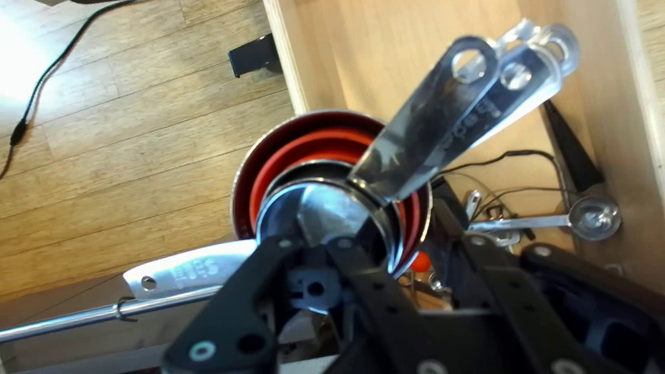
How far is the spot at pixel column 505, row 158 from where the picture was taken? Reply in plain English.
0.382 metres, roughly.
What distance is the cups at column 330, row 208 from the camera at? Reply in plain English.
Looks like 0.150 metres.
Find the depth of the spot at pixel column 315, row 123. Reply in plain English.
0.180 metres or so.
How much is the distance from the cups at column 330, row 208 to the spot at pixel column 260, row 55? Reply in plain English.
My estimate is 1.118 metres.
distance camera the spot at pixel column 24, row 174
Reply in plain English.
I'd estimate 1.374 metres.
